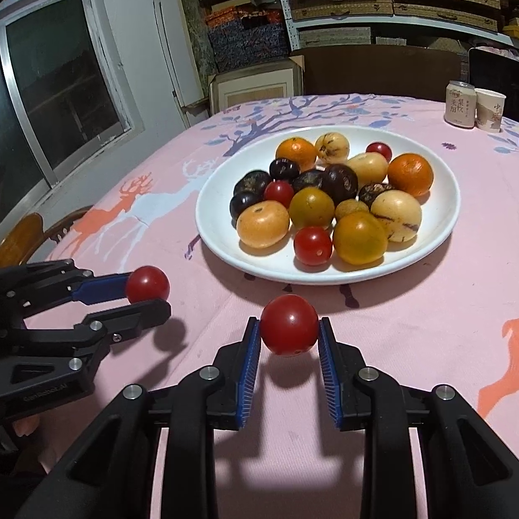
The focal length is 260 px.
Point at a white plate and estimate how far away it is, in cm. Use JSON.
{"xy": [251, 156], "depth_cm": 30.7}
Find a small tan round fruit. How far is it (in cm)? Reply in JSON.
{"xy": [396, 209], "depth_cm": 17.2}
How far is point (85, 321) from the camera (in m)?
0.101
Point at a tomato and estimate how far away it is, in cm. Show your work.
Pixel: (289, 321)
Edges: (289, 294), (289, 356)
Apparent size = 356 - 294 = 62 px
Actual size ≈ 2.9 cm
Distance = focal length × actual size / apparent size = 260 × 2.9 / 62 = 12.2 cm
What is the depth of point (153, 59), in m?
0.988
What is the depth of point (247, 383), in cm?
8.4
